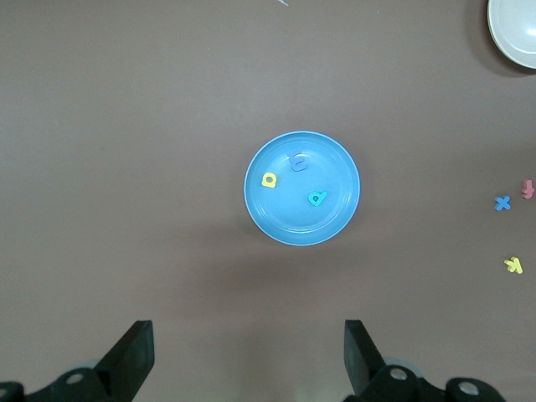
Left/right offset of the blue plate at (x=336, y=219) with respect to the end effector? (in centimeters)
12.5 centimeters to the right
The blue plate at (x=336, y=219): how far in front of the fingers, along the direction the hand points? (in centimeters)
~41.0 centimeters
